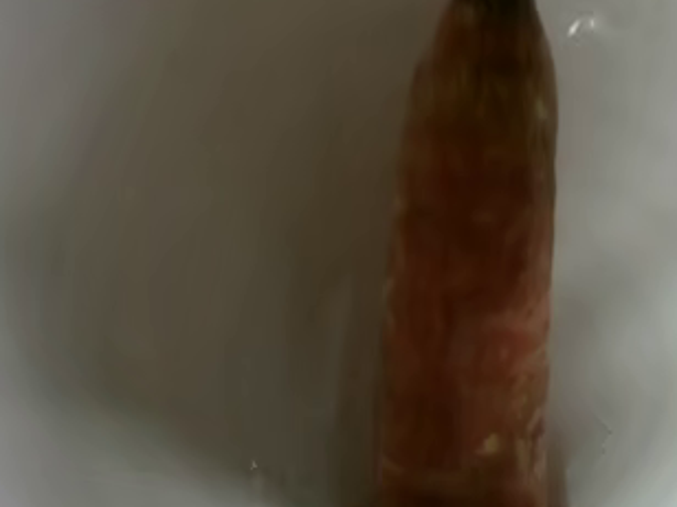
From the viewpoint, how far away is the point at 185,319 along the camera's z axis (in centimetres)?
8.5

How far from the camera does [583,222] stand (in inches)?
3.06

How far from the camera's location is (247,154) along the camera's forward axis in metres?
0.078

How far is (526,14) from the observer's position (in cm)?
6.5

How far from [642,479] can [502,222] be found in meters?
0.047

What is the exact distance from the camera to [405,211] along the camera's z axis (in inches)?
2.76

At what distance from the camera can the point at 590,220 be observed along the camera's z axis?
77mm

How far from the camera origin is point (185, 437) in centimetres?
9.1

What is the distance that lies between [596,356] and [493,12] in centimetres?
4.3

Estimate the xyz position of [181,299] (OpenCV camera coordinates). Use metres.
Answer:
(-0.017, 0.005, 0.085)

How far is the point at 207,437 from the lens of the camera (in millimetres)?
90

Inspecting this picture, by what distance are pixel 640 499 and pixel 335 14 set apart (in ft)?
0.234

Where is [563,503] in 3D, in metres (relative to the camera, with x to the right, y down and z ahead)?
(0.030, 0.034, 0.090)

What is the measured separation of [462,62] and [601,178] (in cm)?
2.2

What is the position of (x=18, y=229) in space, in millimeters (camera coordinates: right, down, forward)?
(-34, -2, 83)

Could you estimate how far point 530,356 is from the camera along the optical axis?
0.069 m

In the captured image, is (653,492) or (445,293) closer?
(445,293)

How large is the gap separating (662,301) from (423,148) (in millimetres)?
36
